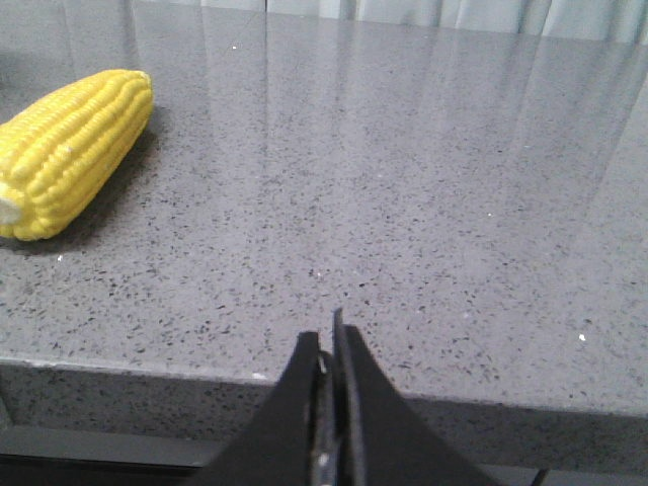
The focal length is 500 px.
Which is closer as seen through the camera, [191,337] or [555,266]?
[191,337]

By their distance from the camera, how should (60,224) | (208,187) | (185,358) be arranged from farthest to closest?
(208,187) > (60,224) > (185,358)

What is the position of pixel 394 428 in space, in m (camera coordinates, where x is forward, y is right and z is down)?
(0.074, 0.011, 0.029)

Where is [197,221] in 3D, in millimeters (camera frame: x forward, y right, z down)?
(259, -64, -5)

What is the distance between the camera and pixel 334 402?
0.100 metres

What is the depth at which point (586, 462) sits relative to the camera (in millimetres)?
192

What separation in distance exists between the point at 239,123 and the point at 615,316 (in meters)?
0.270

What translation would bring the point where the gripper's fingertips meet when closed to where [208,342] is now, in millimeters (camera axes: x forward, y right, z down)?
(75, -46, 11)

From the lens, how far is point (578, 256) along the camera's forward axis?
258 mm

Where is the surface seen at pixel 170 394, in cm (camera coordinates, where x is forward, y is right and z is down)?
(18.2, -5.5, 5.9)

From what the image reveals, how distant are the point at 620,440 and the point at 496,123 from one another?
0.283m

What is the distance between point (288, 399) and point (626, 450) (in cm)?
16.8

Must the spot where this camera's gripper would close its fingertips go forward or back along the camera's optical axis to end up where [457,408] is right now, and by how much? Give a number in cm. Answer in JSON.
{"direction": "forward", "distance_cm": 6.4}

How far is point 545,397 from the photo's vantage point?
182 mm

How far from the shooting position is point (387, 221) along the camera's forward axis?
27.2 cm

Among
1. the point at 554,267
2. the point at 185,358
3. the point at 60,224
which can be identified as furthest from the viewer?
the point at 554,267

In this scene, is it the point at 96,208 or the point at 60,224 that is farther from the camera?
the point at 96,208

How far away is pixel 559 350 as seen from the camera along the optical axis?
0.202m

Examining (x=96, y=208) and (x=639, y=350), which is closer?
(x=639, y=350)

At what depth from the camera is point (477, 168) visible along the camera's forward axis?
33.7cm

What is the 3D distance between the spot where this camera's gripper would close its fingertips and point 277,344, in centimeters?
8.0

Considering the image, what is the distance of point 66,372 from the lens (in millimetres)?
179

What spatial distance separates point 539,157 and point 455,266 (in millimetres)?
163

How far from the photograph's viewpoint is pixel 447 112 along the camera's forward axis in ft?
1.391

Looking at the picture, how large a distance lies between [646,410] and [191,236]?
204 millimetres

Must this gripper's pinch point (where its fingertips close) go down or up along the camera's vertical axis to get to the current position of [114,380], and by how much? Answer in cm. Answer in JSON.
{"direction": "down", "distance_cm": 2.1}

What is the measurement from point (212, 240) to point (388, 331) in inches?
3.90
